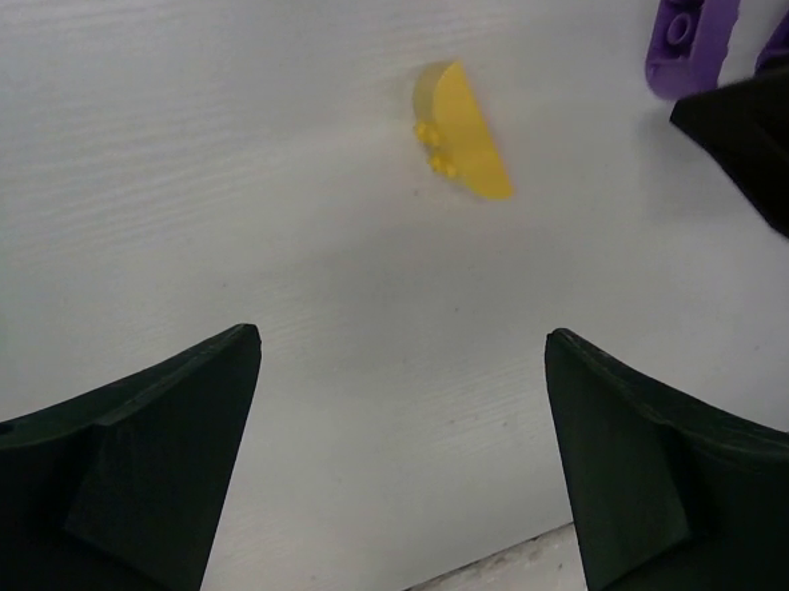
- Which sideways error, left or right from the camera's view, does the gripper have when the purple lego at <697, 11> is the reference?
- left
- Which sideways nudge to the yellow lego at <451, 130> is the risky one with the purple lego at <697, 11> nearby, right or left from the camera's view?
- right
